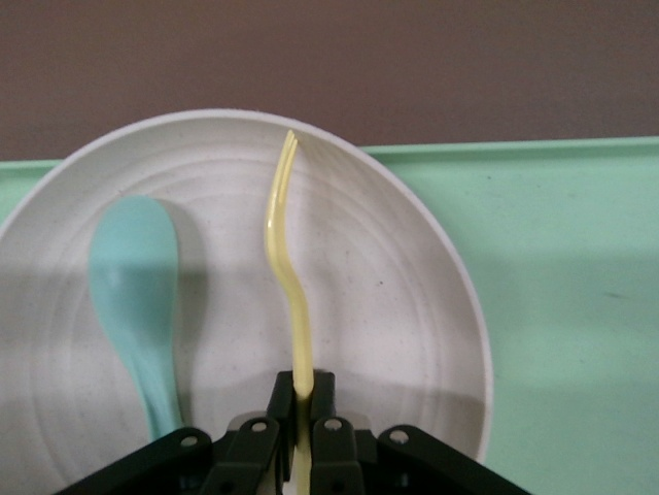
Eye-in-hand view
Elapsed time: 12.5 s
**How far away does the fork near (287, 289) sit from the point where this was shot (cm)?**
15.8 cm

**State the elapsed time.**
The elapsed time is 12.5 seconds.

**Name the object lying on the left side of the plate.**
It is a teal spoon.

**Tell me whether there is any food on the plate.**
No, there is no food on the plate.

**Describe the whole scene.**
A black gripper holds a yellow fork upright over a round, off-white plate. A teal spoon rests on the plate, which sits on a light green tray. The surface beyond the tray is plain brown.

